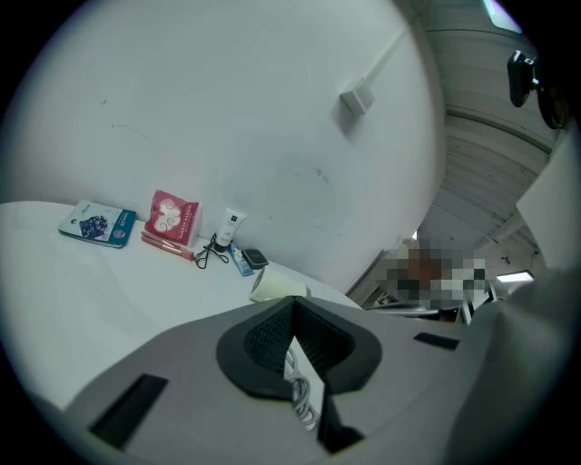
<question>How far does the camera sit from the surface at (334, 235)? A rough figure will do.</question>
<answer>Roughly 585 mm from the viewpoint.</answer>
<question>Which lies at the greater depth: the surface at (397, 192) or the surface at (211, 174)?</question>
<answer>The surface at (397, 192) is the more distant one.</answer>
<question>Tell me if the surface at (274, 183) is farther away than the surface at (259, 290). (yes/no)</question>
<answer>Yes.</answer>
